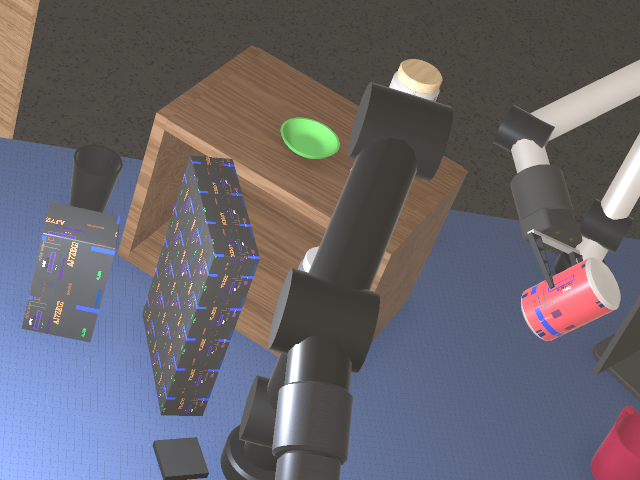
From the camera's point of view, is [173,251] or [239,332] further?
[239,332]

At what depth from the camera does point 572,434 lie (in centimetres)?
192.9

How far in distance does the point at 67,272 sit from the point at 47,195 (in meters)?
0.295

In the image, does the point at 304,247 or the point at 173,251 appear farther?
the point at 304,247

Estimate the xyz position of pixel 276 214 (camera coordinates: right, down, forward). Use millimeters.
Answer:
(-65, -38, 2067)

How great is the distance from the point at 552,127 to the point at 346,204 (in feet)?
2.160

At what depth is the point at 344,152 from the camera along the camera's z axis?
5.994 ft

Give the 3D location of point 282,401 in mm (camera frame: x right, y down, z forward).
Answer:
(-34, 146, 1254)

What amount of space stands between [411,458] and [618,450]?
0.276 metres

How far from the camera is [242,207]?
1.638m

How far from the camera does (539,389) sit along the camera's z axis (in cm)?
197.8

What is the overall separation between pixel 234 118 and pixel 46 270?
315mm

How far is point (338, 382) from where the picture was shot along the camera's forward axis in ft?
4.126

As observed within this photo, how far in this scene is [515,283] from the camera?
2142 millimetres

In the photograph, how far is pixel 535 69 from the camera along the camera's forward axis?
407.2 centimetres

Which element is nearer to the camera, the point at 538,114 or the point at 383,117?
the point at 383,117

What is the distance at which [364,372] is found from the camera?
1.898 metres
